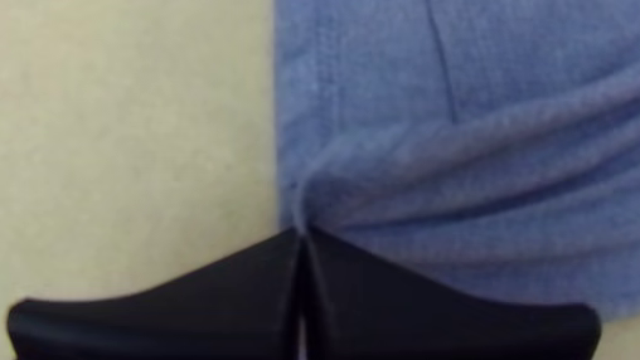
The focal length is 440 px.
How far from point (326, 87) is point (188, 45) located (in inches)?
1.91

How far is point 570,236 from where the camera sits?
12.9cm

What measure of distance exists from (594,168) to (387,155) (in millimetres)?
78

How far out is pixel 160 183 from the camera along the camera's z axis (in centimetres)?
13.2

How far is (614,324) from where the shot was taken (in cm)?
13.3

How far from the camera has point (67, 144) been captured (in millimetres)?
131

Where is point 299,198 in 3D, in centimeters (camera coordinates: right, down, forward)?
(-0.6, 0.5, 12.4)

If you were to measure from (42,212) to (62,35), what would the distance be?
0.065 metres

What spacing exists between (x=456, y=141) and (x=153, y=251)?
99 mm

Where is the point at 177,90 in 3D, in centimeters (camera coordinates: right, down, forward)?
(-4.7, -2.9, 13.4)

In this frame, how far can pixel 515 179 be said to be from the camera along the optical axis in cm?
12.8

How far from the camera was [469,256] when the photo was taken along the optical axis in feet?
0.423

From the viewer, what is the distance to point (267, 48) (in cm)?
13.5

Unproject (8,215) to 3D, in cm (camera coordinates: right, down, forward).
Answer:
(-11.3, 1.7, 12.9)

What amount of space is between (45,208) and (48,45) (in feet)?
0.198

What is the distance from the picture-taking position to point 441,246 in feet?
0.422

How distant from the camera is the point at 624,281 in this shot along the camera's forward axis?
0.132m
